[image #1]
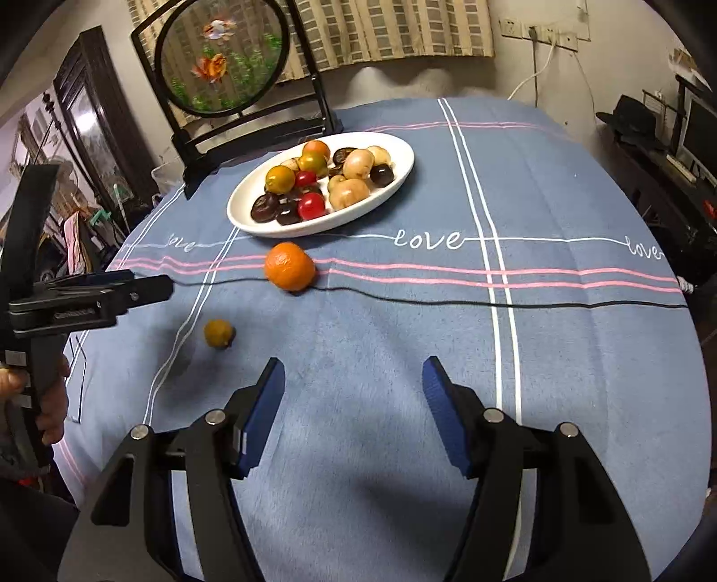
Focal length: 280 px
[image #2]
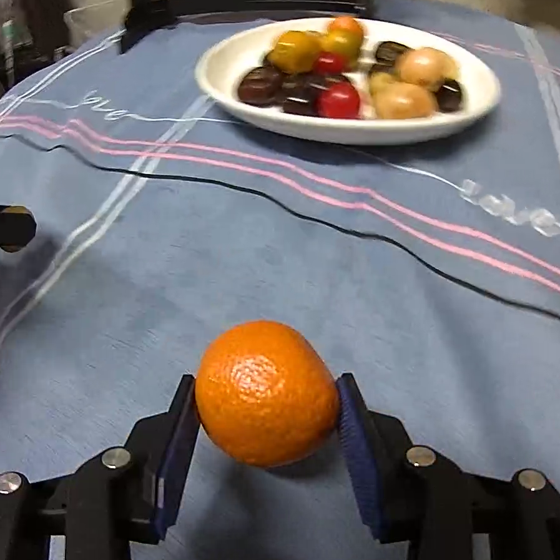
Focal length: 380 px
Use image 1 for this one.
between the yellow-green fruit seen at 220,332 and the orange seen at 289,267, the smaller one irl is the yellow-green fruit.
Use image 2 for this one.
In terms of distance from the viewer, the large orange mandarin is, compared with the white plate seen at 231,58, closer.
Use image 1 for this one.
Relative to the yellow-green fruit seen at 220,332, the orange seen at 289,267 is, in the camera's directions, 6.6 cm right, 5.6 cm up and 0.4 cm forward.
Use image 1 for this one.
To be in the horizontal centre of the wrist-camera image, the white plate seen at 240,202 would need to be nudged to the right.
